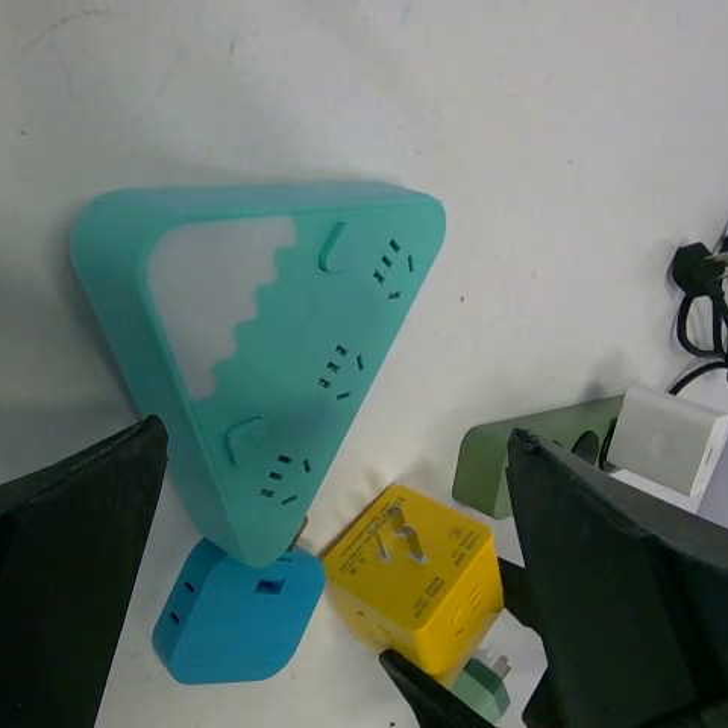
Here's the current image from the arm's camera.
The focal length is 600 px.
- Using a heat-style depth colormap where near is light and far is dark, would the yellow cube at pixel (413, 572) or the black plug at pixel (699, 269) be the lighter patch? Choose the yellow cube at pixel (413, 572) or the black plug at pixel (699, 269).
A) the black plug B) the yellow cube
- B
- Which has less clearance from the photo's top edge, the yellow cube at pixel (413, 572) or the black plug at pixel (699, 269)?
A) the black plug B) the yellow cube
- A
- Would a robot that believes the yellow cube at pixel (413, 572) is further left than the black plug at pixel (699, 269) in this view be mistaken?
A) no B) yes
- A
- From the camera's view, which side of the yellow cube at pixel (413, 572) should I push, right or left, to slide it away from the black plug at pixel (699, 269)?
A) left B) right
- B
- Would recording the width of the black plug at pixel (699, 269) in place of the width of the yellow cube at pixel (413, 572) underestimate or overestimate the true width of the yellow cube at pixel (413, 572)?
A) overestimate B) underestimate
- B
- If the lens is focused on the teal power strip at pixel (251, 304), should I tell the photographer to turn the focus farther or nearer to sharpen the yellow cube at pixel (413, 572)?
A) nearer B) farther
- B
